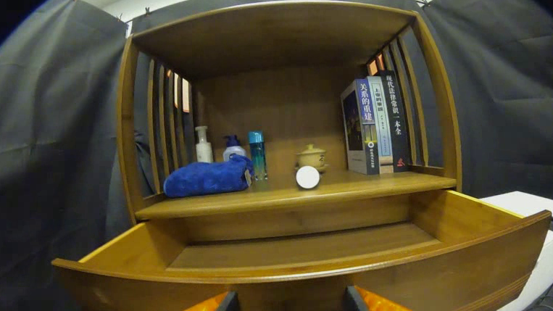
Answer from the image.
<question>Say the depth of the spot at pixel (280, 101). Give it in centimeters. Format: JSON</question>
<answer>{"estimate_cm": 68.9}</answer>
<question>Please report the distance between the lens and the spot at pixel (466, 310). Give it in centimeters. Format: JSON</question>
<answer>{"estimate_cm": 12.0}</answer>
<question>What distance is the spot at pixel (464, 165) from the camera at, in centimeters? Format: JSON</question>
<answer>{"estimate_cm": 99.1}</answer>
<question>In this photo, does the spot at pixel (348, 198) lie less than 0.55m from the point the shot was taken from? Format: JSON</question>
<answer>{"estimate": true}</answer>
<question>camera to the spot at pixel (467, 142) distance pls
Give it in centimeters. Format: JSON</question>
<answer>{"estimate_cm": 99.4}</answer>
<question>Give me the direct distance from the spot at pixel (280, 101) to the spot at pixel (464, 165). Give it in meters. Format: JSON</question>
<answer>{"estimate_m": 1.061}</answer>
